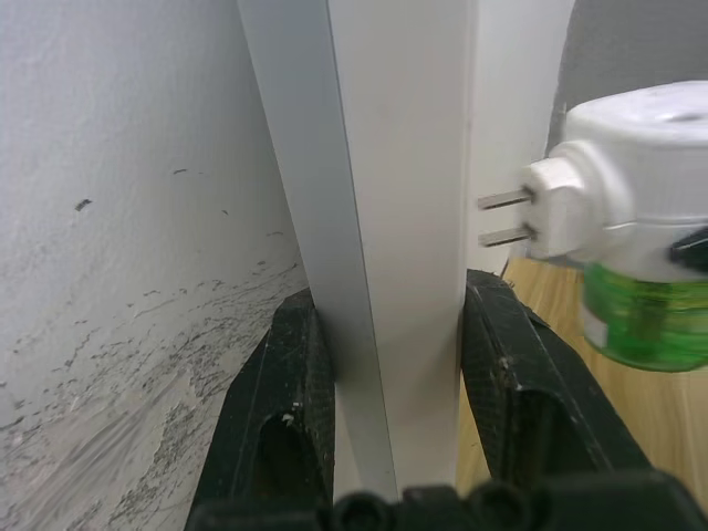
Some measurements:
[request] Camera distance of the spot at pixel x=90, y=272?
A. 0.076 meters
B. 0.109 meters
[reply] A.
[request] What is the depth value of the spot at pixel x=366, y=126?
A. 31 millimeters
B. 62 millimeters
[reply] B.
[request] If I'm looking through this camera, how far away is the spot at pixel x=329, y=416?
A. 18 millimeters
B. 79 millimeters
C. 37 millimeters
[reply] B.
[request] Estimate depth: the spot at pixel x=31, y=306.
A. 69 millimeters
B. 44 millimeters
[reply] A.
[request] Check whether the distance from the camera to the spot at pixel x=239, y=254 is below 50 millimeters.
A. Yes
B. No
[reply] B.
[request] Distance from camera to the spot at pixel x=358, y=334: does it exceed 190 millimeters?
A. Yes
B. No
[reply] B.
